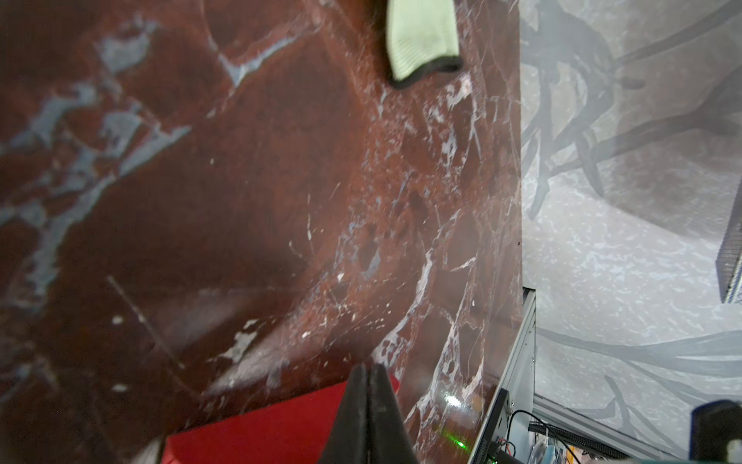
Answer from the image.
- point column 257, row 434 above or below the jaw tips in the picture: below
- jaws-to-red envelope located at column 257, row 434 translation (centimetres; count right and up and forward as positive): -4.1, -1.6, -1.0
